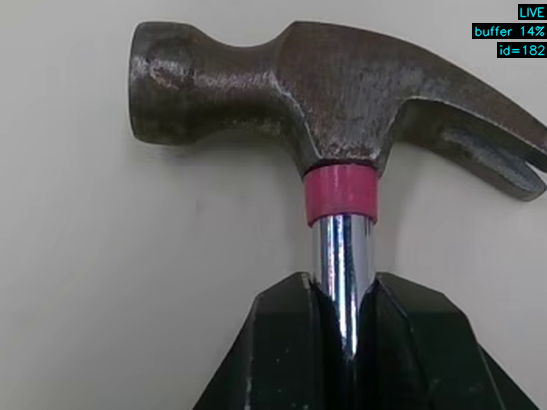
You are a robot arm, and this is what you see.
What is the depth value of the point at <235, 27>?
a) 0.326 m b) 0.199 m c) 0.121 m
c)
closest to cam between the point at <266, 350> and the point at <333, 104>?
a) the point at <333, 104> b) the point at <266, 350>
b)
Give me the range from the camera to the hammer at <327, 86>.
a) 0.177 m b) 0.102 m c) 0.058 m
b)
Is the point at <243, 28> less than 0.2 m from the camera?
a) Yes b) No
a)
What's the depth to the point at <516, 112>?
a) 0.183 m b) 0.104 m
b)
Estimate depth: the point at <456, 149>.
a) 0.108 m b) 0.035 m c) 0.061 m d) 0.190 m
a)
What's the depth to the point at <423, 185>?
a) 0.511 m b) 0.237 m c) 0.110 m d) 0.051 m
c)
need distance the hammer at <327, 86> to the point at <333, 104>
0.003 m
